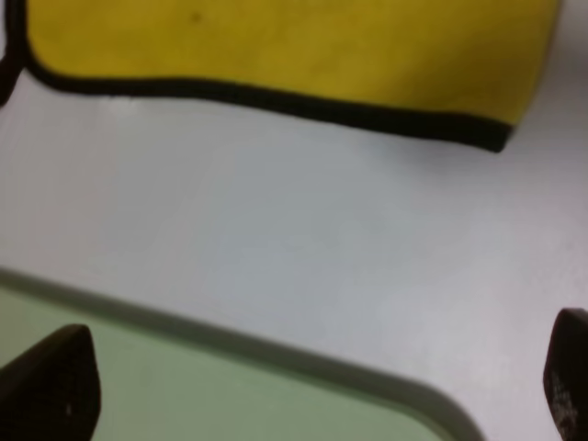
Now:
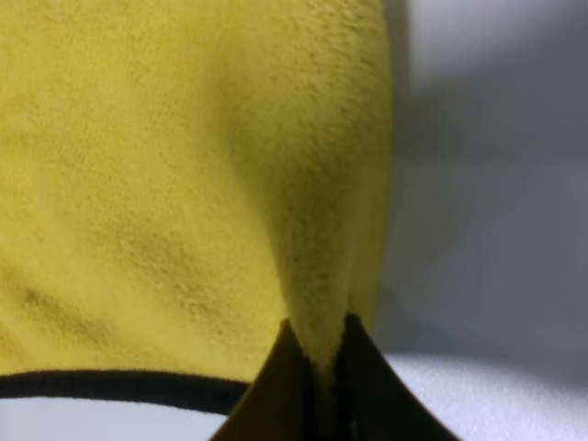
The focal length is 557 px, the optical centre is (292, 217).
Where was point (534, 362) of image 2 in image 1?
[550, 125]
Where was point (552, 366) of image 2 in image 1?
[560, 129]
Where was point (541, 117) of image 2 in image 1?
out of view
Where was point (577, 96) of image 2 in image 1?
out of view
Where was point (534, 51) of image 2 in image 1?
out of view
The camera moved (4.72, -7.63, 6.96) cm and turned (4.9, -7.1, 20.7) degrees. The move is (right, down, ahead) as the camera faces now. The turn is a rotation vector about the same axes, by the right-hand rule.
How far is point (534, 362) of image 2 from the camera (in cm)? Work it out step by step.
In image 1: (550, 125)
Lens distortion: small
Without the rotation = (550, 125) rotated by (-4.9, 7.1, -20.7) degrees = (588, 67)
Disparity in y = 67 − 362 = -295 px
Pixels from centre = 67 − 217 = -150 px
Depth = (focal length × move down − pixels from centre × move ahead) ÷ disparity = (557 × (-7.63) − (-150) × 6.96) ÷ (-295) = (-4249.91 − (-1044)) ÷ (-295) = -3205.91 ÷ (-295) = 10.9 cm
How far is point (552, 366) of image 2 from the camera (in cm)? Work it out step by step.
In image 1: (560, 129)
Lens distortion: small
Without the rotation = (560, 129) rotated by (-4.9, 7.1, -20.7) degrees = (600, 67)
Disparity in y = 67 − 366 = -299 px
Pixels from centre = 67 − 217 = -150 px
Depth = (focal length × move down − pixels from centre × move ahead) ÷ disparity = (557 × (-7.63) − (-150) × 6.96) ÷ (-299) = (-4249.91 − (-1044)) ÷ (-299) = -3205.91 ÷ (-299) = 10.7 cm
